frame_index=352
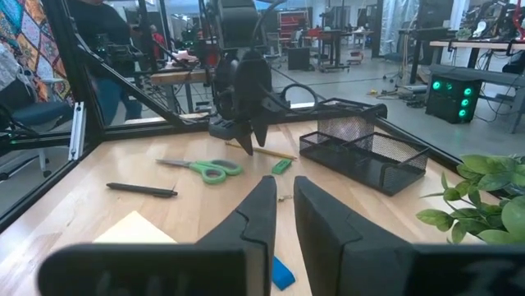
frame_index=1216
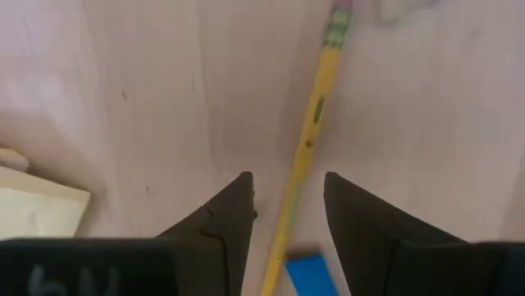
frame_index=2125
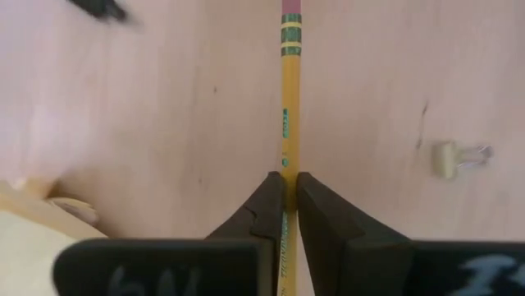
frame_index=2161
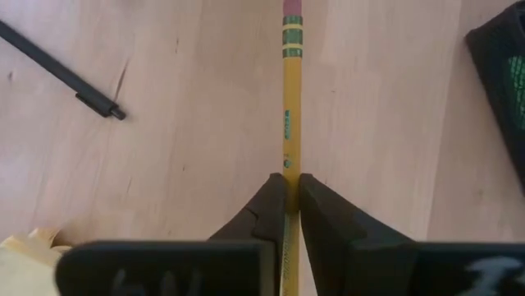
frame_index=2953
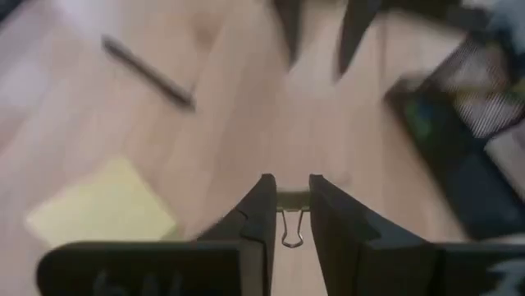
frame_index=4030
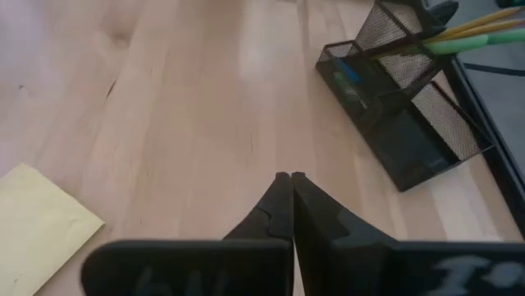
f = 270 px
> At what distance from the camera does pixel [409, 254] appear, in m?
0.04 m
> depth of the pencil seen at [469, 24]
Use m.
0.28 m
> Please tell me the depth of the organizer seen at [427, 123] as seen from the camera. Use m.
0.36 m
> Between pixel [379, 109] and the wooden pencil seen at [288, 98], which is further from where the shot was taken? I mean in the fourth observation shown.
Pixel [379, 109]
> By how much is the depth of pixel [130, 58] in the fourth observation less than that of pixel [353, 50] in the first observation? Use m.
4.47 m
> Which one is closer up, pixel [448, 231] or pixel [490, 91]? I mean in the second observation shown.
Pixel [490, 91]
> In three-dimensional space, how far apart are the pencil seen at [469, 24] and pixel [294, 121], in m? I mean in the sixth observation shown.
0.21 m
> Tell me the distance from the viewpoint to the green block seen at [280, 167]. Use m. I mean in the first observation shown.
0.51 m
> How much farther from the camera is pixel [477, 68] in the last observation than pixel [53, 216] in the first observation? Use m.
1.60 m
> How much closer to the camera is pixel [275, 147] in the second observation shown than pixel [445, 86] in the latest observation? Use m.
0.30 m
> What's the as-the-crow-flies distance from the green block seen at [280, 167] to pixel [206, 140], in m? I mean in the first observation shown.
0.25 m
